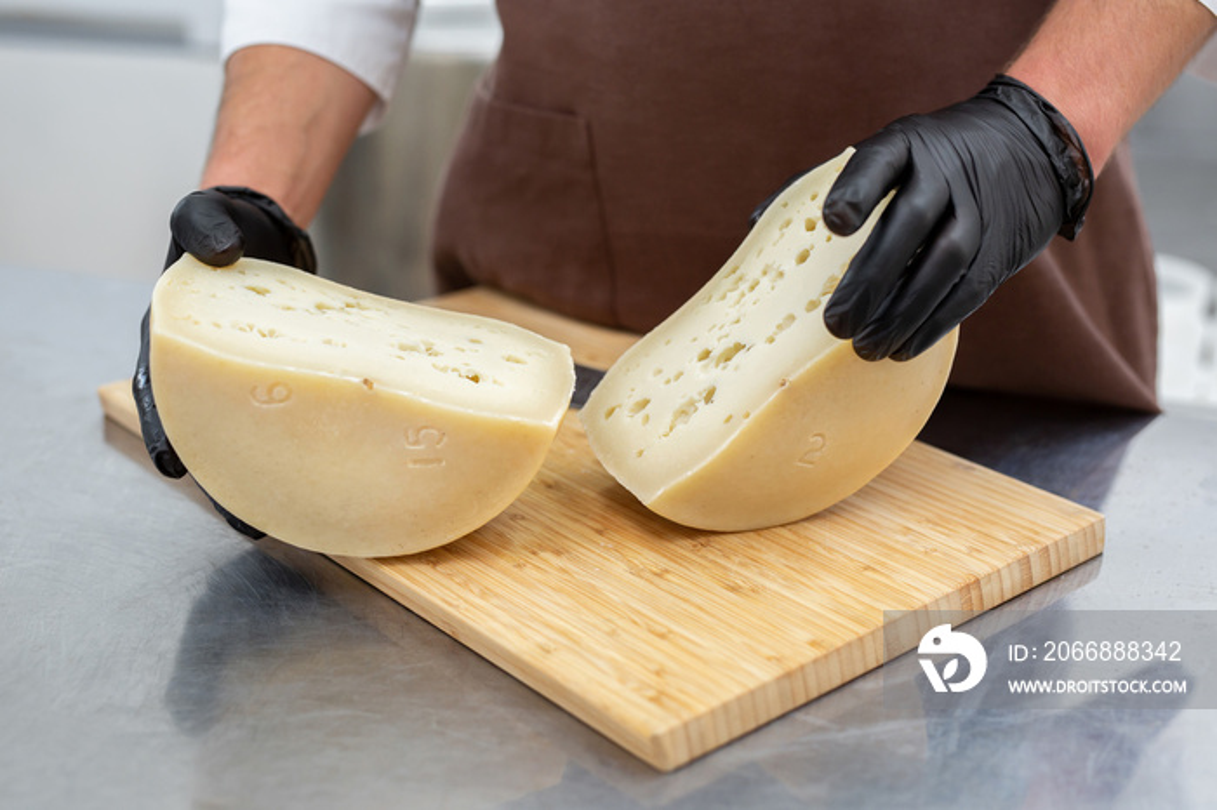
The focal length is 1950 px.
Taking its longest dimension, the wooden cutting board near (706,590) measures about 45.2 cm.
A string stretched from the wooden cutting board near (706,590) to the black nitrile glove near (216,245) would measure 27.7 cm.
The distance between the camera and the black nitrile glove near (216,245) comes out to 90.3 cm.
